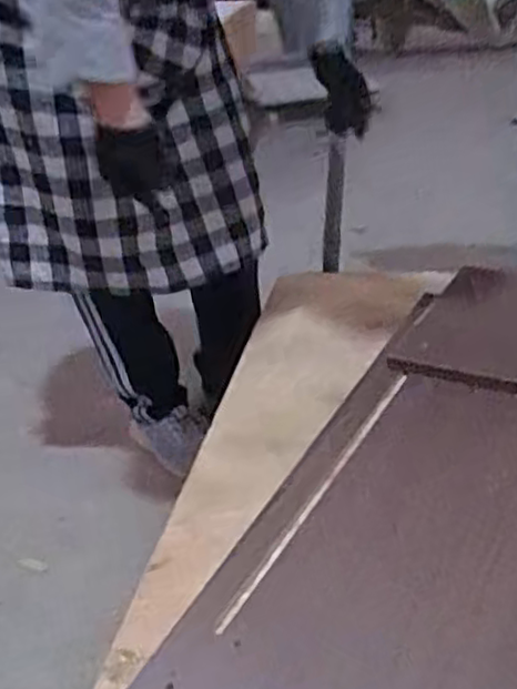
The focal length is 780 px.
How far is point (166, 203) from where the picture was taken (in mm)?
1215

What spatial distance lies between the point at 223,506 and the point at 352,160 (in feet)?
6.259

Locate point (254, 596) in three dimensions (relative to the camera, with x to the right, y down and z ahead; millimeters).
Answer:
(-3, 217, 659)

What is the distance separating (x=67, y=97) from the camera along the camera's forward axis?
1.050 meters

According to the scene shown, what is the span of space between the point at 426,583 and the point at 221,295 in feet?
2.746

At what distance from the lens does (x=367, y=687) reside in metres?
0.563

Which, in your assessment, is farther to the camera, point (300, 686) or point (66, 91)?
point (66, 91)

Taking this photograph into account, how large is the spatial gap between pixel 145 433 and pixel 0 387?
1.364 ft

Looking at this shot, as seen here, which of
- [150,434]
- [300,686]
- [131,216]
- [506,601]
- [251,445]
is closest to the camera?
[300,686]

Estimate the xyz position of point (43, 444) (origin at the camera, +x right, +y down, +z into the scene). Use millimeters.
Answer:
(-397, 186, 1444)

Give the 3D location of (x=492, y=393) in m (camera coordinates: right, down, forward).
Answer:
(0.281, 0.059, 0.928)

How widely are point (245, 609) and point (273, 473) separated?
0.329 metres

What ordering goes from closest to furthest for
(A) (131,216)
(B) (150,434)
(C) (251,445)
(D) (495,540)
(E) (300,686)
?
1. (E) (300,686)
2. (D) (495,540)
3. (C) (251,445)
4. (A) (131,216)
5. (B) (150,434)

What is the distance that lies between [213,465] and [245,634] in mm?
363

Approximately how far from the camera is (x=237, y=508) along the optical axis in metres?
0.914

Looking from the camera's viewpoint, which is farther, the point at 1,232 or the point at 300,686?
the point at 1,232

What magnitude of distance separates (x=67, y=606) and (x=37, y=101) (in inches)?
27.43

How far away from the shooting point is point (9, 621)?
3.479 ft

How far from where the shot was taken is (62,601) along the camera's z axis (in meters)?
1.087

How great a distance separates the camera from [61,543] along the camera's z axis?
4.008 feet

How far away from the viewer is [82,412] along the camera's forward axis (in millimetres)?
1488

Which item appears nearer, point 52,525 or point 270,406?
point 270,406

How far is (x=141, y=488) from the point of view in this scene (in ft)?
4.382
